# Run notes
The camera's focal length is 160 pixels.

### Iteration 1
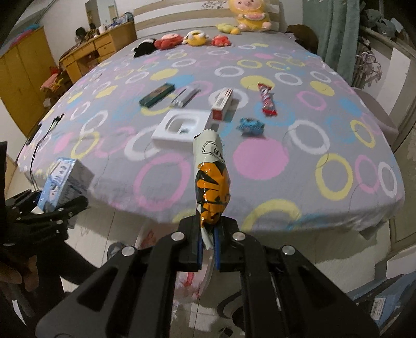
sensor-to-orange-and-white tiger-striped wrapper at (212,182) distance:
8.8 centimetres.
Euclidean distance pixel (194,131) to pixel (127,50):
155.3 centimetres.
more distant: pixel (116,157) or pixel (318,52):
Pixel (318,52).
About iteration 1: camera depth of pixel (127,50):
110.3 centimetres.
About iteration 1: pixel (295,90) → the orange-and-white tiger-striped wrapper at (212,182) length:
48.5 centimetres.

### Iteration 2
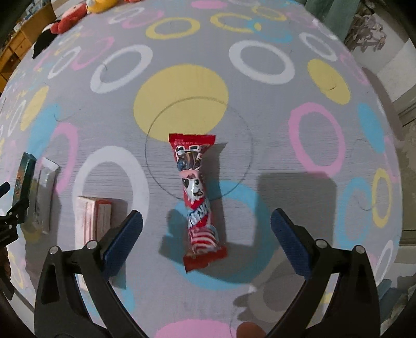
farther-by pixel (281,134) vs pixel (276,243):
2.6 centimetres.

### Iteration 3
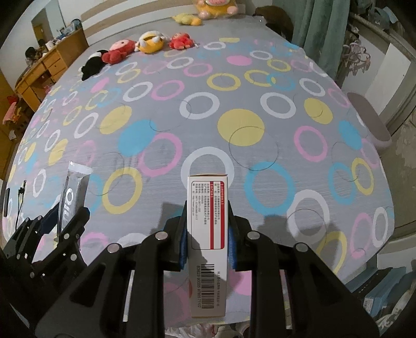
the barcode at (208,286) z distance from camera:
7.5 centimetres.
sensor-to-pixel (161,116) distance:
38.8 centimetres.
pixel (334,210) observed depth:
25.3 centimetres.
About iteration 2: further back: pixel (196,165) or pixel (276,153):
Pixel (276,153).
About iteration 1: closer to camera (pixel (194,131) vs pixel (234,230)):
Pixel (234,230).
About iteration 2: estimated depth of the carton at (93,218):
10.6 centimetres.
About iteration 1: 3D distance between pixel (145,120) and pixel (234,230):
36.2 centimetres.
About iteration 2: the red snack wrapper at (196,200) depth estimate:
11.7 centimetres.
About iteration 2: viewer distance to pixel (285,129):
16.3 centimetres.
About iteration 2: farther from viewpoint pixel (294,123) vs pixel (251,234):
Pixel (294,123).
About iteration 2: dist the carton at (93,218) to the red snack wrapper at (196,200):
9.2 centimetres.
